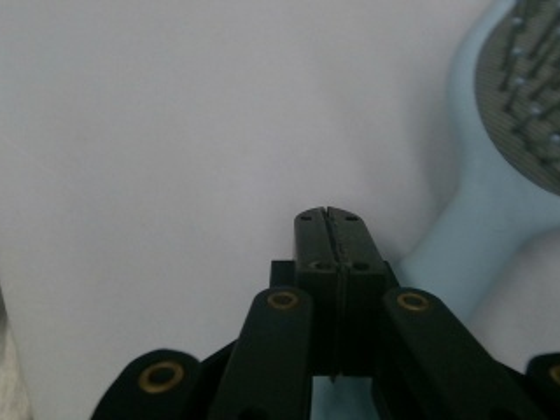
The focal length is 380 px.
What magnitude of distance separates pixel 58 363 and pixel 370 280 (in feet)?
0.347

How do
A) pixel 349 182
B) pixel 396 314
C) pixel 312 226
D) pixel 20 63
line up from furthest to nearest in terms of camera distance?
pixel 20 63 > pixel 349 182 > pixel 312 226 > pixel 396 314

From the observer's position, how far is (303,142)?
0.416 ft

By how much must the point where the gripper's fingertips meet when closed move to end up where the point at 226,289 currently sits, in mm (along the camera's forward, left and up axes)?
(8, 27, -18)

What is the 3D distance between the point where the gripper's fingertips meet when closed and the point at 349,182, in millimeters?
22

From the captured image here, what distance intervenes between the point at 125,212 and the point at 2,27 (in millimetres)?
95

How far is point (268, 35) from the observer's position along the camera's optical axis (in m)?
0.137

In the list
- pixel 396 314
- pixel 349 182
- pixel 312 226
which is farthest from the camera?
pixel 349 182

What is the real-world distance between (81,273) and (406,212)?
107 mm

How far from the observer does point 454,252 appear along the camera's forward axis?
9.0 centimetres

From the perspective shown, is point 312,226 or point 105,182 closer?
point 312,226

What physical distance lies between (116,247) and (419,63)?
0.390ft

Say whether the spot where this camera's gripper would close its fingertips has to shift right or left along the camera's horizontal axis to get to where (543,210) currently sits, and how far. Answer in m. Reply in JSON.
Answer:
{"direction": "right", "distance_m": 0.052}

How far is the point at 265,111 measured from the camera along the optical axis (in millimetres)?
131

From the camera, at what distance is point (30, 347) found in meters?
0.123

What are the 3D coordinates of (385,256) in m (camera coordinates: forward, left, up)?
(0.094, -0.026, -0.012)

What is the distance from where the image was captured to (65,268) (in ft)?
0.417

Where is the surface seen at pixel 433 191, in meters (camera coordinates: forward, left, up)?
(0.114, -0.046, 0.006)

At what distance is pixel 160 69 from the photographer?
139 millimetres

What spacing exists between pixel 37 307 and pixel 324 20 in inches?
5.45

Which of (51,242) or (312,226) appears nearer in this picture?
(312,226)

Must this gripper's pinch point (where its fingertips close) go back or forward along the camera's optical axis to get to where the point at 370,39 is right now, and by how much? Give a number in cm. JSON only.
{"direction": "forward", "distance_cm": 1.9}

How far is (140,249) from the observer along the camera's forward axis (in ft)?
0.412

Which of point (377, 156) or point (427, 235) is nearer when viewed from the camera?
point (427, 235)

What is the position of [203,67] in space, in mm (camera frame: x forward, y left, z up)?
(137, 27, 51)

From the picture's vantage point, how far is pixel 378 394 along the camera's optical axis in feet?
0.244

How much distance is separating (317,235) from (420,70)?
78mm
